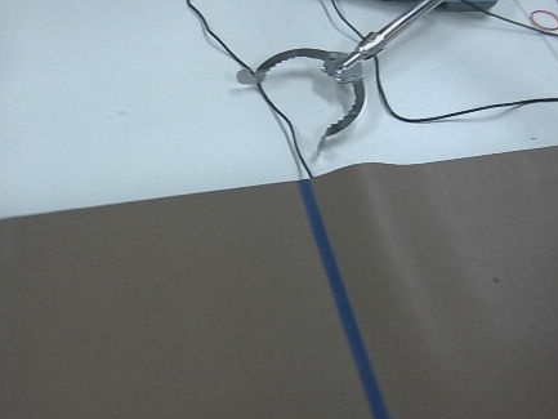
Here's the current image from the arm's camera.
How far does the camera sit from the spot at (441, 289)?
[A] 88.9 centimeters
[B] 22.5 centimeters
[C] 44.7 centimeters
C
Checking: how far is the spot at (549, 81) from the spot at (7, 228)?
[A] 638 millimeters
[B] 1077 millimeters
A
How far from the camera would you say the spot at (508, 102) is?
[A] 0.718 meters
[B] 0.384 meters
A
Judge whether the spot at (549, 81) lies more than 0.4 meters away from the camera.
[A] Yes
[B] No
A
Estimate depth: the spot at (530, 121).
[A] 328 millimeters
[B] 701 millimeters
B
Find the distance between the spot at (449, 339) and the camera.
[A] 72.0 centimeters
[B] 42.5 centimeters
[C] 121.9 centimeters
B
